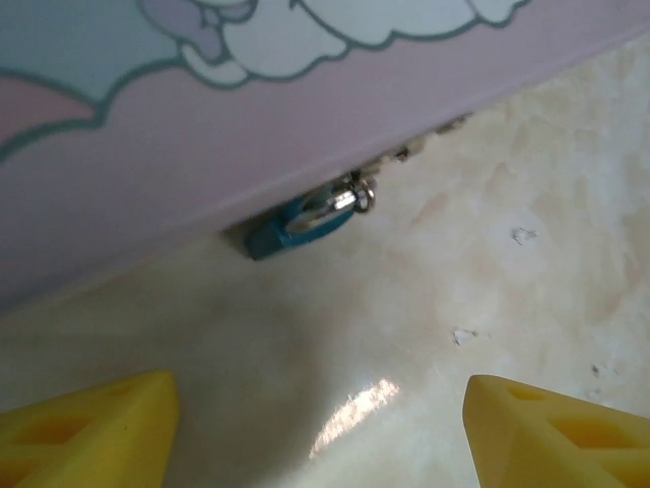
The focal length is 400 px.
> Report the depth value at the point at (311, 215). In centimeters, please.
8.3 centimeters.
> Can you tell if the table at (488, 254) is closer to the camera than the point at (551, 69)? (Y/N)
N.
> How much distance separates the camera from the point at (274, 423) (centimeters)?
11.1 centimeters.
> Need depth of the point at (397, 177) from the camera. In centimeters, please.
13.8 centimeters.
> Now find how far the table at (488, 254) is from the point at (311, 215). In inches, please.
3.8 inches.
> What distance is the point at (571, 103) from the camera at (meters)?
0.188 meters.
